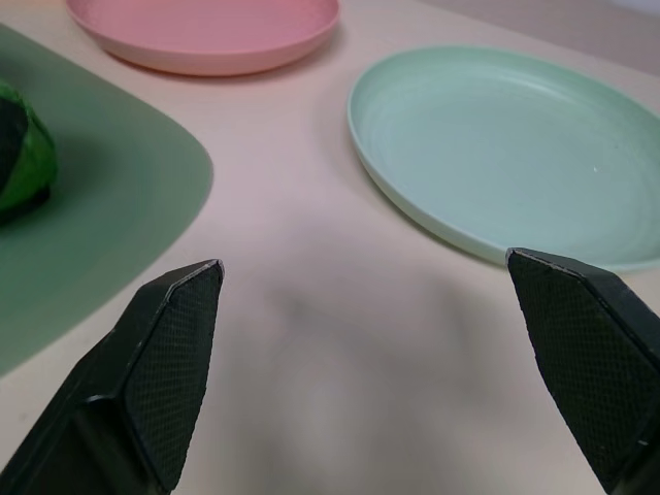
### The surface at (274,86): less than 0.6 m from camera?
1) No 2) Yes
2

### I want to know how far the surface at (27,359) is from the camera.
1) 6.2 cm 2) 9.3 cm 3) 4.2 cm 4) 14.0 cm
4

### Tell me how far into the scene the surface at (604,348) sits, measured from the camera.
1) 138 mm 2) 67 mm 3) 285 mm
2

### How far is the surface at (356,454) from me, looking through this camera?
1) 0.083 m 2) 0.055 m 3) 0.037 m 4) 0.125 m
4

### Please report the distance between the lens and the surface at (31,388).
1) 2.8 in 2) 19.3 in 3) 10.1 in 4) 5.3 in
4

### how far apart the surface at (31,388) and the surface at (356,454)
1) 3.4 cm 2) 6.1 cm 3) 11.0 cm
3

